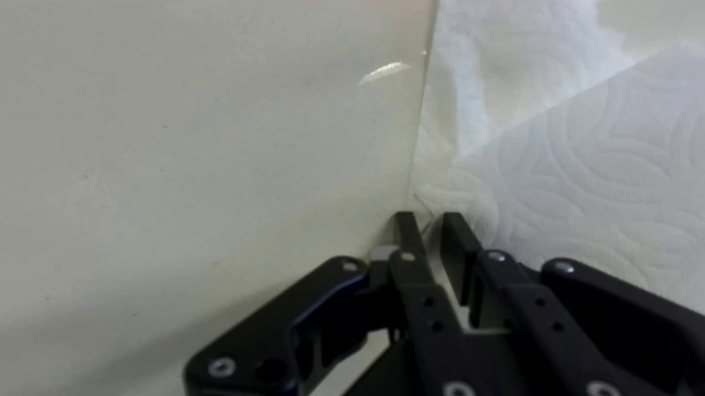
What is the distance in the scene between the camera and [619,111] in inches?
6.55

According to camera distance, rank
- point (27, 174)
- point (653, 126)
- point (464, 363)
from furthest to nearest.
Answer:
point (653, 126), point (27, 174), point (464, 363)

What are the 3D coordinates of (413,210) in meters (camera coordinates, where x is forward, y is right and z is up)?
(0.170, 0.025, -0.005)

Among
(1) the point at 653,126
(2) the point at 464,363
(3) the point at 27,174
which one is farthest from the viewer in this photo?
(1) the point at 653,126

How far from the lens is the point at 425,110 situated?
15.4 cm

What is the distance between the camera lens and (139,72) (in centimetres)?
13.6

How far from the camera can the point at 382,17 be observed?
0.140 meters

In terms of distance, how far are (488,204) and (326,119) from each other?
78mm

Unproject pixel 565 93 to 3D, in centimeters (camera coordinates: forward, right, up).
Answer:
(16.0, 8.3, 4.2)

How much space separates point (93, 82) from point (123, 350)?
0.112 metres

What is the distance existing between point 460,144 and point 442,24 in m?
0.045

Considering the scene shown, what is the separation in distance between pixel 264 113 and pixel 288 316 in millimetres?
79

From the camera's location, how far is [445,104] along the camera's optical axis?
155 millimetres

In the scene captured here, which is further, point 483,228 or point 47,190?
point 483,228

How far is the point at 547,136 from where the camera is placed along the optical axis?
16.5cm

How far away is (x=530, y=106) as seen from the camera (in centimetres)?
16.0

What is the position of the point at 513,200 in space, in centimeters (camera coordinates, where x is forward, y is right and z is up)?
(17.4, 6.8, 0.0)

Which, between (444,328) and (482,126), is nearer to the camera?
(444,328)

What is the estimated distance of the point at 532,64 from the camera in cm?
15.4

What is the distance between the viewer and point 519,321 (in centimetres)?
9.4

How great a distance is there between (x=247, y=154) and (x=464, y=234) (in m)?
0.086

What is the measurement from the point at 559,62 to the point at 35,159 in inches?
7.67

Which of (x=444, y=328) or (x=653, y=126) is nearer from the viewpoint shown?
(x=444, y=328)
